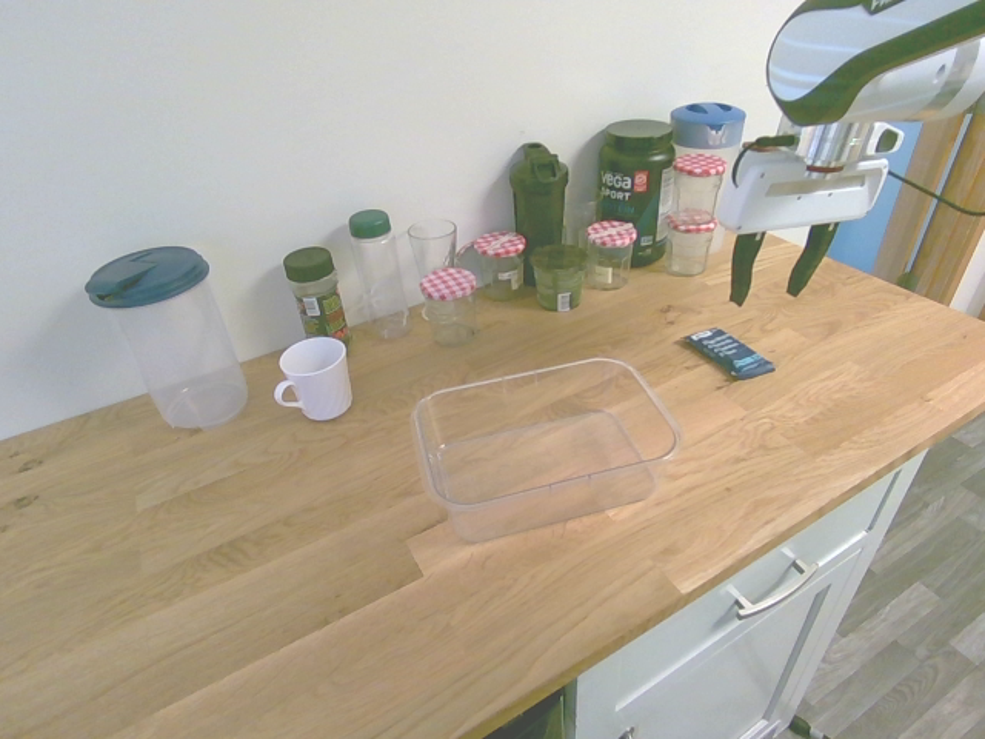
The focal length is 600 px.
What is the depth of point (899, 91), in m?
0.473
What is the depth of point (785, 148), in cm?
61.5
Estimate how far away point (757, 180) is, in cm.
60.6
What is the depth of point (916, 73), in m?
0.464
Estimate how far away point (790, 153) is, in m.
0.615
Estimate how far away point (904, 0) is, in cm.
40.0
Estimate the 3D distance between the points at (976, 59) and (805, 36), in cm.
13.4
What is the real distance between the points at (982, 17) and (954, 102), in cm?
15.4
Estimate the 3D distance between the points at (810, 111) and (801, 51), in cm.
4.6
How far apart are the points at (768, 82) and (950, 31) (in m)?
0.144
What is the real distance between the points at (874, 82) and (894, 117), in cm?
7.2
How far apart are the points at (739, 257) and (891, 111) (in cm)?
21.7
